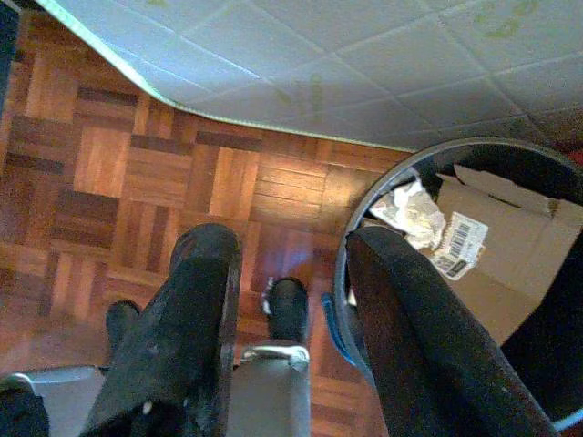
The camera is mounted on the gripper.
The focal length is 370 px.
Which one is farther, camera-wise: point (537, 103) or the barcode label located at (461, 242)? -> barcode label located at (461, 242)
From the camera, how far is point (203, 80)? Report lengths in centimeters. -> 44.5
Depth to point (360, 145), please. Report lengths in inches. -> 24.2
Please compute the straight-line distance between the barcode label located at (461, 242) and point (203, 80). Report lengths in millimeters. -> 364
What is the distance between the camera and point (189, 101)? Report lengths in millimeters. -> 564
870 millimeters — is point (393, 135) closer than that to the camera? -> yes
